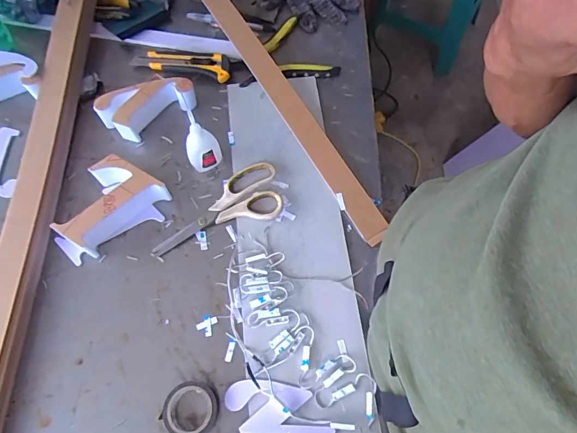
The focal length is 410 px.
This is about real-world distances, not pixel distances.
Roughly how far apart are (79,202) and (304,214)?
1.019ft

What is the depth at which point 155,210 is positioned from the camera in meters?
0.556

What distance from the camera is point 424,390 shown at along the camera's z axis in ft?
0.989

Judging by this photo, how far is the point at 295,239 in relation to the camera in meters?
0.537

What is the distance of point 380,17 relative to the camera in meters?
1.604

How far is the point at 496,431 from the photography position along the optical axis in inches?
10.08

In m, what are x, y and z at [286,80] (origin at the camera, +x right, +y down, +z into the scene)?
(-0.004, -0.212, 0.644)

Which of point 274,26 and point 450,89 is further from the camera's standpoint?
point 450,89

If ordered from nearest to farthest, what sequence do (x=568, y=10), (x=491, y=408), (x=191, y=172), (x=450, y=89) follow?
(x=568, y=10) → (x=491, y=408) → (x=191, y=172) → (x=450, y=89)

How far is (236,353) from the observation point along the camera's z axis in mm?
482

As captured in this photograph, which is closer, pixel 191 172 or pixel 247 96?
pixel 191 172

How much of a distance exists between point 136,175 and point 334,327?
1.024 ft

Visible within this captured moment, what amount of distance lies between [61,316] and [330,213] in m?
0.356

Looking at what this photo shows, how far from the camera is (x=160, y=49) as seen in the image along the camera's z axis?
66.0 centimetres

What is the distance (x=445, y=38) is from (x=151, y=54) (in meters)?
1.193

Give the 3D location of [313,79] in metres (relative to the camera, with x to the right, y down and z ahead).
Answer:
(0.039, -0.215, 0.647)

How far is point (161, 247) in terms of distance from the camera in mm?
536

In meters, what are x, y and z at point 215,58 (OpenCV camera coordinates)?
(-0.114, -0.247, 0.644)

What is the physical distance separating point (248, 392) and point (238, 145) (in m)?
0.331

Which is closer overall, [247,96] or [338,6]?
[247,96]

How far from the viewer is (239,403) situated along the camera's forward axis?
0.454 metres

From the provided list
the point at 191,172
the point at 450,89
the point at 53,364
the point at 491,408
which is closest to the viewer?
the point at 491,408

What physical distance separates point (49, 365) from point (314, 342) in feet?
1.004
